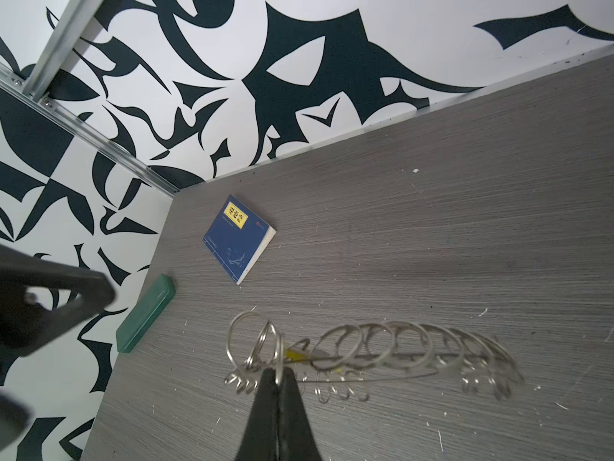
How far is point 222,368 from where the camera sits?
1.469 feet

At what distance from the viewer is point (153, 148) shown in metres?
0.693

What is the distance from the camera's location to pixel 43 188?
564mm

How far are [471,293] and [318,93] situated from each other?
398mm

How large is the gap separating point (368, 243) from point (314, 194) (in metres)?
0.153

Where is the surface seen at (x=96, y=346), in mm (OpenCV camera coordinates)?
(-568, 294, 630)

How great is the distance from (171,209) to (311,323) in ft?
2.001

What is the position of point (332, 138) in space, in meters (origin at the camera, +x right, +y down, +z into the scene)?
(0.052, -0.190, 0.582)

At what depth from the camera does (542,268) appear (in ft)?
1.018

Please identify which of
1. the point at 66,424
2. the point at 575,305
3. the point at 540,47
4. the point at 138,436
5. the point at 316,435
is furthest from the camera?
the point at 66,424

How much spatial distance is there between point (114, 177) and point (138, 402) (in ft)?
1.875

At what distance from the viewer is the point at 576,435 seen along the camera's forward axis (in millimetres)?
251

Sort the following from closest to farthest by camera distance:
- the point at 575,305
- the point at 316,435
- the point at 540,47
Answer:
the point at 316,435
the point at 575,305
the point at 540,47

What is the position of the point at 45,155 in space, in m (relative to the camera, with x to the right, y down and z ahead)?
(-0.655, -0.177, 0.573)

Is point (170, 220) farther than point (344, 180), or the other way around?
point (170, 220)

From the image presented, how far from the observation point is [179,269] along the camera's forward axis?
2.074 ft

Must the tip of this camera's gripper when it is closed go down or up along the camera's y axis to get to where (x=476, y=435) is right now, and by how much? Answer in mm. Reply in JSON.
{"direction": "down", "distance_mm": 139}

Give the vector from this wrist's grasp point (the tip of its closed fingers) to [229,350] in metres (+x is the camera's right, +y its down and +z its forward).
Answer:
(-0.129, 0.150, 0.354)

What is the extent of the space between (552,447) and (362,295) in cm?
21.2

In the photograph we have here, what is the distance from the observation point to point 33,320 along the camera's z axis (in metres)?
0.122

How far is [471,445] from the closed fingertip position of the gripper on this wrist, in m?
0.291

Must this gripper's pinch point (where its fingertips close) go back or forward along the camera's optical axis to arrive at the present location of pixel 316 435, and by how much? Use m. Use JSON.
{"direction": "back", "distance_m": 0.031}

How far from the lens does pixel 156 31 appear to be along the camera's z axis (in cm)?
42.7

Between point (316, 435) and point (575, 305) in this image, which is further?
point (575, 305)

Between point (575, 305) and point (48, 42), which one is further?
point (48, 42)

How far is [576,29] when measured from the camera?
386 mm

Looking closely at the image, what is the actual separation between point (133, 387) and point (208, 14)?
27.96 inches
